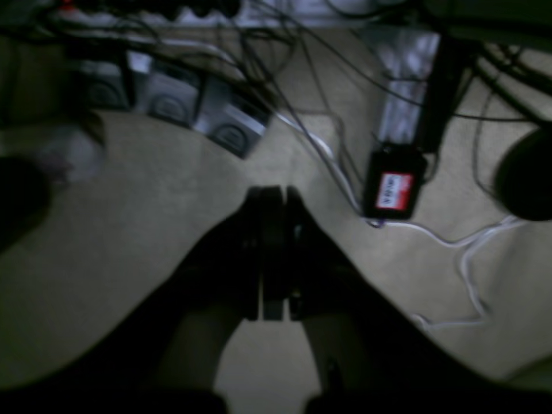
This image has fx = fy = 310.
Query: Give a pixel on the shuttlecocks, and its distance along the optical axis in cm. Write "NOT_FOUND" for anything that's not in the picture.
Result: NOT_FOUND
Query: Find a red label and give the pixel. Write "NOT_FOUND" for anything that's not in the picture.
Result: <393, 188>
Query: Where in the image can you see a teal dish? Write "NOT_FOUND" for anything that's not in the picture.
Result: NOT_FOUND
